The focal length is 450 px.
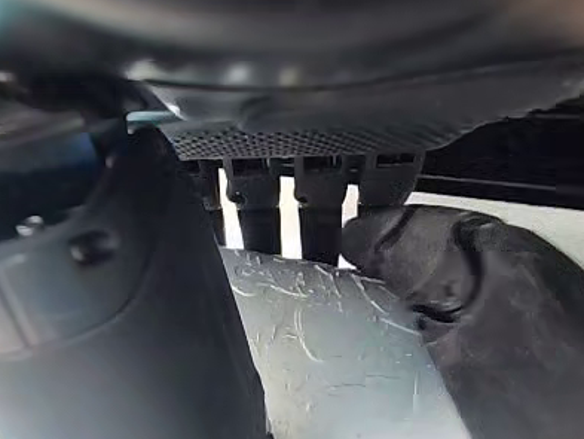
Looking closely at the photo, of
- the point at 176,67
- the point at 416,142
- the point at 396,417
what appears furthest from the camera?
the point at 396,417

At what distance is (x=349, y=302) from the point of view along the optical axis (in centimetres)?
10.3

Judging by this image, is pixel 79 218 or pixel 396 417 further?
pixel 396 417

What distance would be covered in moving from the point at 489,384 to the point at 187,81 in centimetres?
7.8

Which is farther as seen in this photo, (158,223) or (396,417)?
(396,417)

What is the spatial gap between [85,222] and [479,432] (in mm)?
83

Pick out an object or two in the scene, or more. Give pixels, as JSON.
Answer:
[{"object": "cup", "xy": [333, 384]}]

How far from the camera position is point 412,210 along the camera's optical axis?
109 mm

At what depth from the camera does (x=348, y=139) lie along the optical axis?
71mm

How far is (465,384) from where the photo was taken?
0.294 feet

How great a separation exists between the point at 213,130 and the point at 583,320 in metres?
0.075

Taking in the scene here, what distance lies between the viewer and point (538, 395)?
8.4 centimetres

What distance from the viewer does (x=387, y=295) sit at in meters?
0.104

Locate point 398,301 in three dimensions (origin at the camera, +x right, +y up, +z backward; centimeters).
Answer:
(2.4, -1.9, -10.2)

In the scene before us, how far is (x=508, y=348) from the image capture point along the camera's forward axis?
0.086 meters

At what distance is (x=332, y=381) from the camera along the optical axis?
9.8 cm

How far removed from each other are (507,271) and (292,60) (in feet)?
0.207

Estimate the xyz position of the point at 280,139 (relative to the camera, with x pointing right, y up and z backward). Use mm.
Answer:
(-2, 13, -72)
